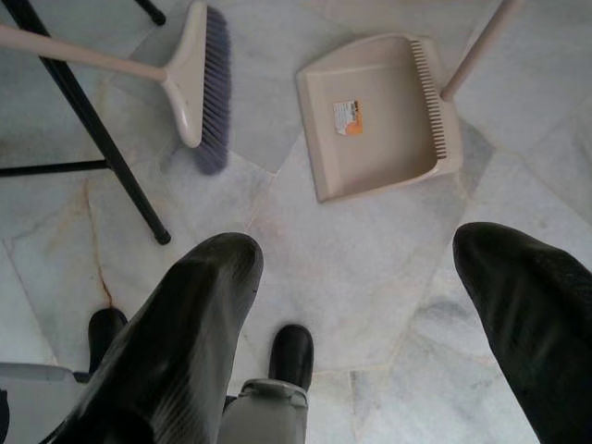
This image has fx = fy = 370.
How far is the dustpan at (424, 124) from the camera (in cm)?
63.2
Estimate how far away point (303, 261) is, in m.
0.659
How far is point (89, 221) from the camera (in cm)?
67.9
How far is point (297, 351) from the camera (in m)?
0.614
